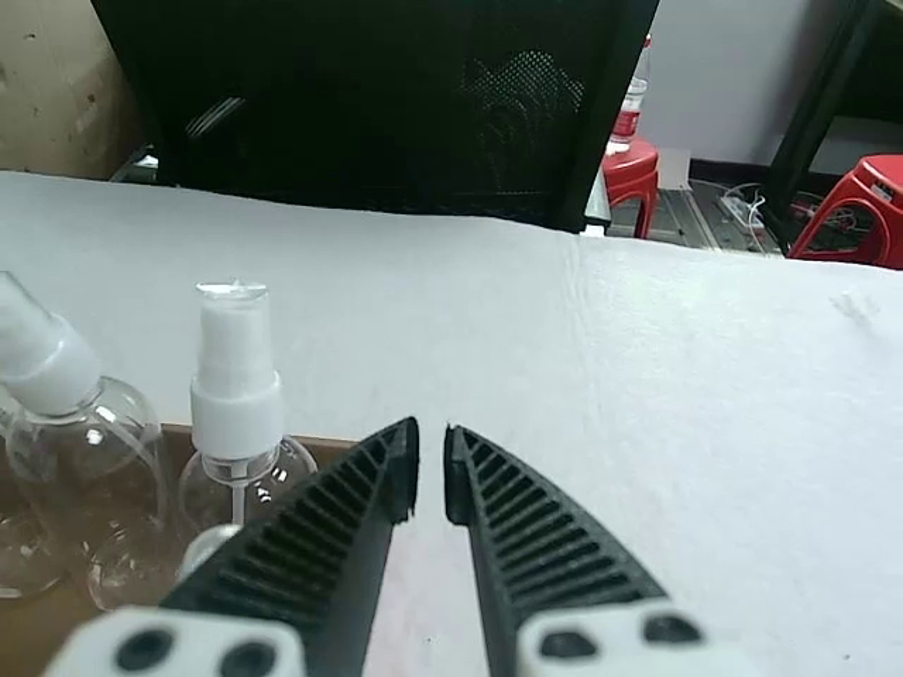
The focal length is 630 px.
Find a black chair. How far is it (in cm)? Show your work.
Location: (397, 114)
Opposite edges: (144, 116), (617, 116)
Span in the image = 617 - 144 = 473 px
Physical span: about 44.3 cm
Depth = focal length * physical span / span in the image = 630 * 44.3 / 473 = 59.0 cm
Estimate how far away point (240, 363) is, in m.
0.160
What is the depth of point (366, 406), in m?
0.335
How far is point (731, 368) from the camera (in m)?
0.399
